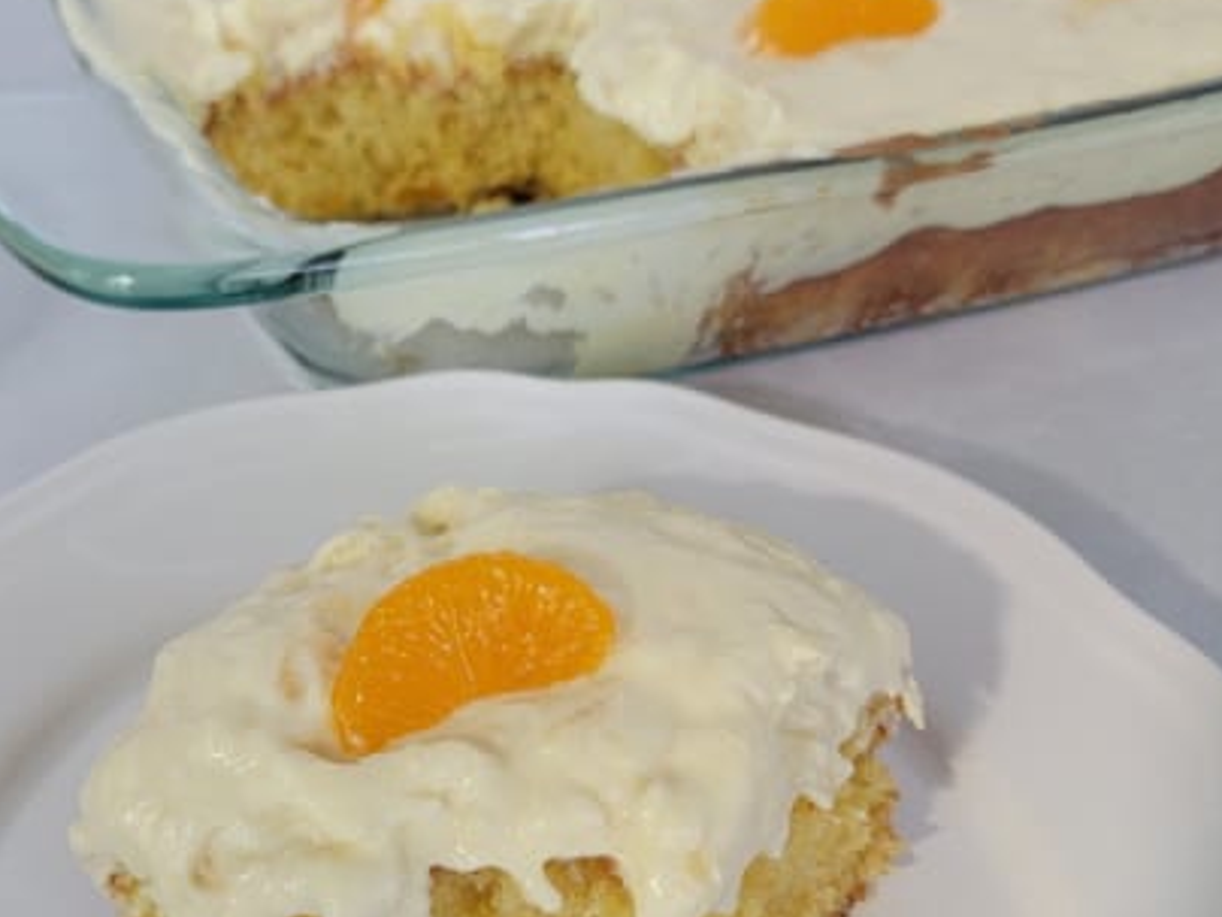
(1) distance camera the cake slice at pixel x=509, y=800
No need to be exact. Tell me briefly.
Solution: It's 336 mm away.
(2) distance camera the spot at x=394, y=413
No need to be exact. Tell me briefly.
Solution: It's 424 mm away.
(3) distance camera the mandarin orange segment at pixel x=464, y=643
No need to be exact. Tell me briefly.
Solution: It's 348 mm away.
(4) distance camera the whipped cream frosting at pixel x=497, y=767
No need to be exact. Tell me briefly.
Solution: It's 338 mm away.
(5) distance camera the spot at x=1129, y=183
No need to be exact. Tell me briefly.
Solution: It's 460 mm away.
